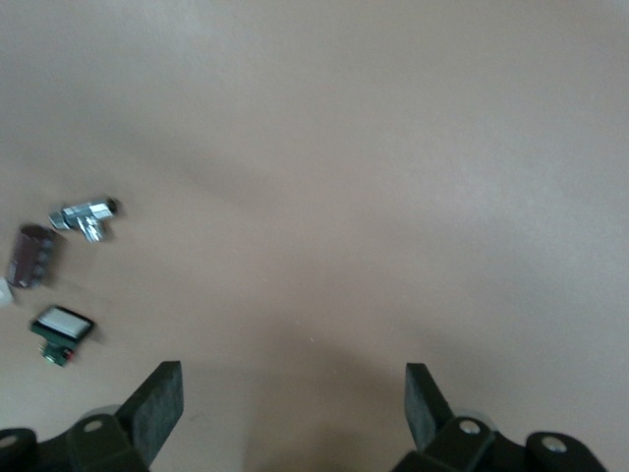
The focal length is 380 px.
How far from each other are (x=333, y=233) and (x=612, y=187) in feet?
0.90

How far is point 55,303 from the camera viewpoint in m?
0.42

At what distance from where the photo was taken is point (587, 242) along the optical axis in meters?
0.38

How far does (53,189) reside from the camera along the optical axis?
380mm

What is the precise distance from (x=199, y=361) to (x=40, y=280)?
0.615 ft

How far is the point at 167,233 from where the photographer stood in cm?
39.0

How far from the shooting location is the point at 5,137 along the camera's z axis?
36.7 centimetres

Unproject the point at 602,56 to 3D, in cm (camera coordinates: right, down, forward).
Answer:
(25.2, -16.2, 33.4)

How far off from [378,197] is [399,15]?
161mm

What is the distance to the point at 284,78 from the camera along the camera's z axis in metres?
0.35

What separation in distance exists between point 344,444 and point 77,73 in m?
0.49

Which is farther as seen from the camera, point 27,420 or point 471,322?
point 27,420

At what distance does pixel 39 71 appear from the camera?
349 mm

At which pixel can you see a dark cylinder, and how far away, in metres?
(32,257), 0.376 metres

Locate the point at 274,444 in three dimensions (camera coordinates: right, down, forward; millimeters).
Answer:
(-53, 250, 463)

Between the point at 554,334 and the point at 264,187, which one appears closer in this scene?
the point at 264,187

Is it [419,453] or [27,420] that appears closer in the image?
[419,453]

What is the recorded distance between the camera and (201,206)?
38.1cm
